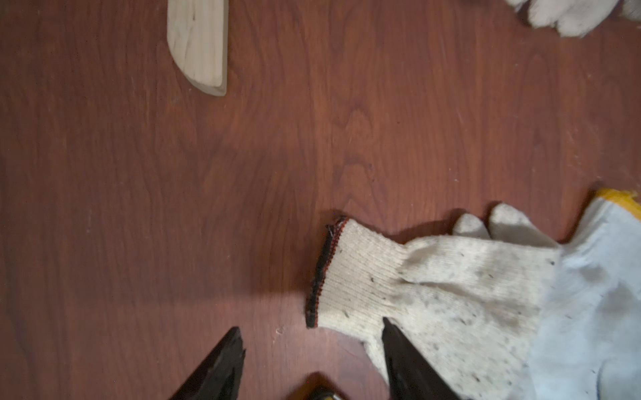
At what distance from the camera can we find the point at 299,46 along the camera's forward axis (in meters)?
0.148

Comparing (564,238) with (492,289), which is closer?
(492,289)

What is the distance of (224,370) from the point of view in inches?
2.60

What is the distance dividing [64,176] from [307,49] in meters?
0.168

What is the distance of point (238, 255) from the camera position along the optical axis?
0.147m

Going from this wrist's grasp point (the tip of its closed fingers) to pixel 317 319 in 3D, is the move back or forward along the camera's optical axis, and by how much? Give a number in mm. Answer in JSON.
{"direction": "forward", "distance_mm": 42}

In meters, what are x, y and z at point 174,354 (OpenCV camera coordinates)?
(-0.091, 0.089, 0.144)

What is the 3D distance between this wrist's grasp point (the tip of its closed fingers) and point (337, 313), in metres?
0.044

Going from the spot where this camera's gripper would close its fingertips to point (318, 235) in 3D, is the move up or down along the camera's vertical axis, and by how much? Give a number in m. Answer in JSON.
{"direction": "up", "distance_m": 0.032}

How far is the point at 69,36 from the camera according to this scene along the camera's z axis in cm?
13.6

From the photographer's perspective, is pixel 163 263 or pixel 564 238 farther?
pixel 564 238

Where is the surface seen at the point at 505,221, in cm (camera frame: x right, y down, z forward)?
(12.8, 0.9, 15.2)

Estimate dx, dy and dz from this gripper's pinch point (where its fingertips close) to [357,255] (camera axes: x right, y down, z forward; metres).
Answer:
(0.025, -0.022, 0.044)

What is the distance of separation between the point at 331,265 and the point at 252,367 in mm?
83

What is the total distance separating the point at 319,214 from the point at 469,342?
12.3 cm

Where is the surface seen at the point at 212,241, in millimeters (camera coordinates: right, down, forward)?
(-67, 21, 145)

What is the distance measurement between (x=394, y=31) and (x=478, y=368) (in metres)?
0.217

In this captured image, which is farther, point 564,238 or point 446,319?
point 564,238

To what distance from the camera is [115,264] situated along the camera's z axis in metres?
0.140

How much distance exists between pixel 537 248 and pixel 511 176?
0.050 meters

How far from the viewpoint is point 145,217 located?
141mm

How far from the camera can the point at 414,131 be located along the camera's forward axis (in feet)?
0.512

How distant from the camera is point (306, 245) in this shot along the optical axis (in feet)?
0.493

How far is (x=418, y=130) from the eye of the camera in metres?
0.156

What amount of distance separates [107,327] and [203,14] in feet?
0.618
